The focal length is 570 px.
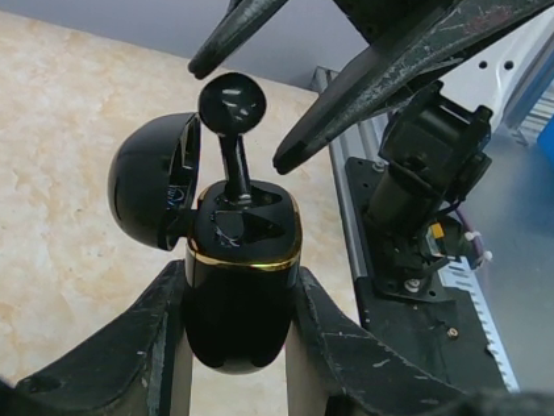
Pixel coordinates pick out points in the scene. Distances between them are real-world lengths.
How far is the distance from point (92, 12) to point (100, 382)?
2.475ft

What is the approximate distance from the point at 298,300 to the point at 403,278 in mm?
428

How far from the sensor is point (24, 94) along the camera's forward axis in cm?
56.4

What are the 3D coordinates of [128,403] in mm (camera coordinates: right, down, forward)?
(-17, 22, 63)

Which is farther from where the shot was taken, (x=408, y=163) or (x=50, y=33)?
(x=50, y=33)

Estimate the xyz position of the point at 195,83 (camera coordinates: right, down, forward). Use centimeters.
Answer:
(-10.0, -15.1, 68.5)

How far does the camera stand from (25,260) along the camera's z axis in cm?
41.6

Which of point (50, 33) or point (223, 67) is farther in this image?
point (223, 67)

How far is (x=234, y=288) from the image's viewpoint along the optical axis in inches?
4.07

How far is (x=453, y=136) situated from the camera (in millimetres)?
477

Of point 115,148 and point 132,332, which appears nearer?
point 132,332

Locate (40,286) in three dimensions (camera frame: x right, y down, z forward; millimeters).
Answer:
(-174, 58, 405)

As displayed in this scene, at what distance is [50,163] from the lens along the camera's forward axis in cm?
50.0

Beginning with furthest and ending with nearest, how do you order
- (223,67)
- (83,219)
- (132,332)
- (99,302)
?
1. (223,67)
2. (83,219)
3. (99,302)
4. (132,332)

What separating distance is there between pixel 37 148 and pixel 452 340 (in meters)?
0.406

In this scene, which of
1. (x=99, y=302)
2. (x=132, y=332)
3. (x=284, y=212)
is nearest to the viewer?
(x=132, y=332)

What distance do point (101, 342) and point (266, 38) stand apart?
2.413 ft

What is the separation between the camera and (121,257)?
0.450 meters

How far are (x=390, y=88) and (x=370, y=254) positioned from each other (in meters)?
0.409

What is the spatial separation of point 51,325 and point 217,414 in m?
0.129

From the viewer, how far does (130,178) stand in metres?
0.100

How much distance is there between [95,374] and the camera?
7.6 cm

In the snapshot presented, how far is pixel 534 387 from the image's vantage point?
0.488 m
